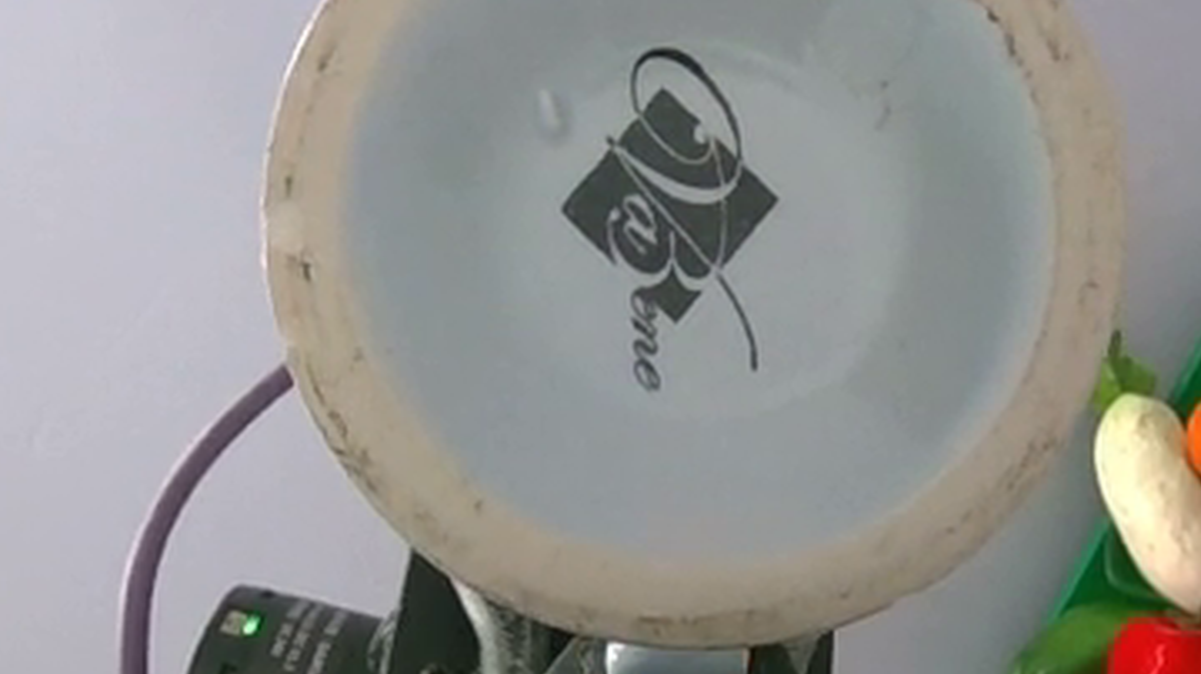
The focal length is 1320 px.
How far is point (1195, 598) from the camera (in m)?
0.676
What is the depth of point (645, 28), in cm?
10.2
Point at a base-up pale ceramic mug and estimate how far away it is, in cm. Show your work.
Location: (695, 181)
Edge pixels: (265, 221), (1119, 221)
Apparent span = 1119 - 265 = 854 px
Physical span ≈ 6.6 cm
Depth = focal length × physical span / apparent span = 1320 × 6.6 / 854 = 10.2 cm
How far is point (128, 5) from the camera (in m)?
0.679
